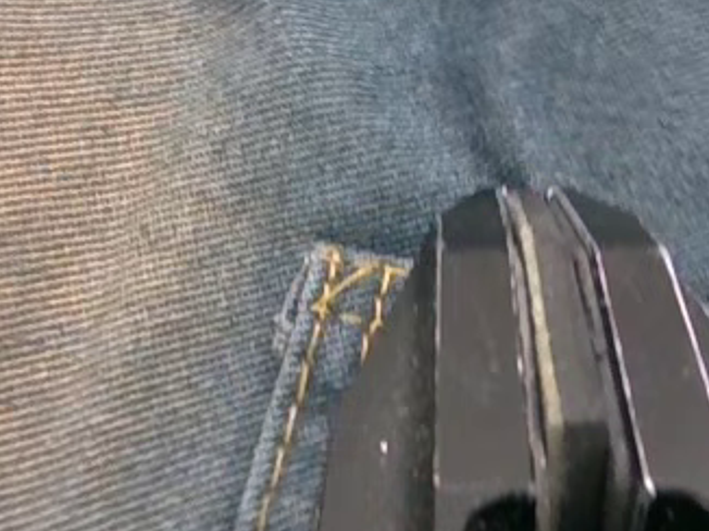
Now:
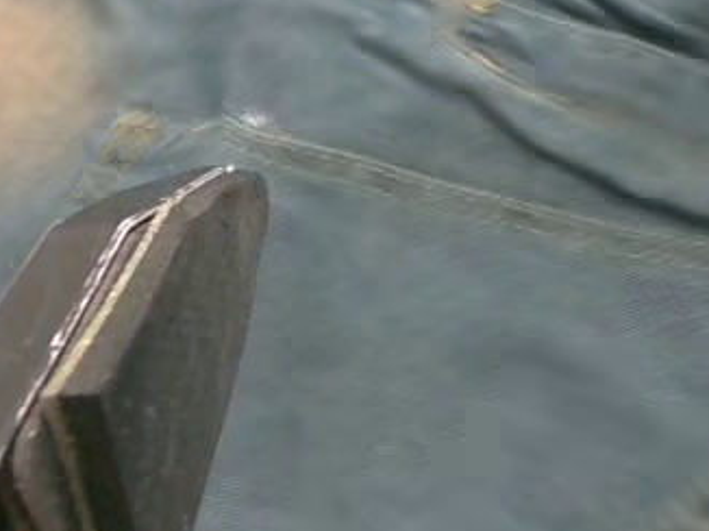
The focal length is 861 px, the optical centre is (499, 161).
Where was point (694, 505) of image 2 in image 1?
out of view
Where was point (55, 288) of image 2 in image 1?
on the gripper
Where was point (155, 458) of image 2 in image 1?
on the gripper
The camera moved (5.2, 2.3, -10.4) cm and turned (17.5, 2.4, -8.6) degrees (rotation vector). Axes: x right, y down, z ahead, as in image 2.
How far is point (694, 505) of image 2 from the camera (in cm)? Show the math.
In image 1: out of view, so can't triangulate
Depth ≈ 20.1 cm
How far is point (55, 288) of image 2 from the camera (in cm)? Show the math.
In image 1: it moves with the camera, so can't triangulate
Depth ≈ 6.8 cm
